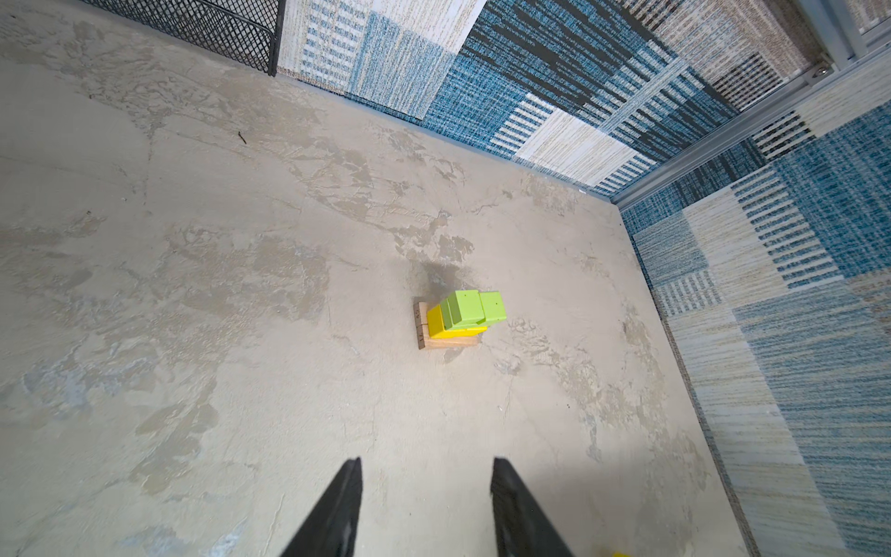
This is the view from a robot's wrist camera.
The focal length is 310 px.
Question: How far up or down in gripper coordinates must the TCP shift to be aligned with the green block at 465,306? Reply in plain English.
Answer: For the arm to point straight at the green block at 465,306, its up/down shift in the end effector's frame is 8.4 cm down.

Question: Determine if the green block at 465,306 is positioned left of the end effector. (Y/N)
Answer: N

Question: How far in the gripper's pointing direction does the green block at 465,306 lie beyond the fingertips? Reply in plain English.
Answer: Projected onto the approach axis, the distance from the fingertips to the green block at 465,306 comes to 20.3 cm.

